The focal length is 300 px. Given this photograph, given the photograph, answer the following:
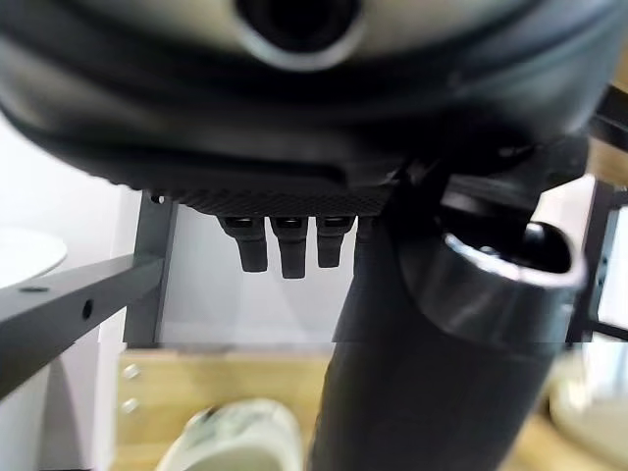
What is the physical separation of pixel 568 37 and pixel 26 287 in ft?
0.397

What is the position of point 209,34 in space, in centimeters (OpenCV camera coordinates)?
(-1.6, -2.9, 4.1)

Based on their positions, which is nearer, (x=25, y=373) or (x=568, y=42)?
(x=568, y=42)

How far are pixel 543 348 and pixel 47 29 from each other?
3.55 inches

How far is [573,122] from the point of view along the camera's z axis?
5.5 cm

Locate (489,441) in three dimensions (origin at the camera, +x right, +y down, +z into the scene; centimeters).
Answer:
(3.3, 4.0, 6.2)

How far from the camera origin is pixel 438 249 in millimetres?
53

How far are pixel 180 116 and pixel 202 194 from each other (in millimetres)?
23

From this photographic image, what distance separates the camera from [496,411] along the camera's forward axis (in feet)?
0.190

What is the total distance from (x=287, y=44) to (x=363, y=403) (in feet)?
0.233

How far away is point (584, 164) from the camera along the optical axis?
6.3 cm

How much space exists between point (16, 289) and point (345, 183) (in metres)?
0.083

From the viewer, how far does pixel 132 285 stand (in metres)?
0.108

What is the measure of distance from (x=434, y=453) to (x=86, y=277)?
0.101 metres

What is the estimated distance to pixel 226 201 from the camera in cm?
7.7

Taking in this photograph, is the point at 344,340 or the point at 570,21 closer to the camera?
the point at 570,21

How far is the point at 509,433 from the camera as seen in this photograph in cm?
6.2

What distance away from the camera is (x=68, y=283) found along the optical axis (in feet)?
0.260

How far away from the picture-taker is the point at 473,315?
0.051m

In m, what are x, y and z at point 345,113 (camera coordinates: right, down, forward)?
(0.003, -0.022, 0.048)
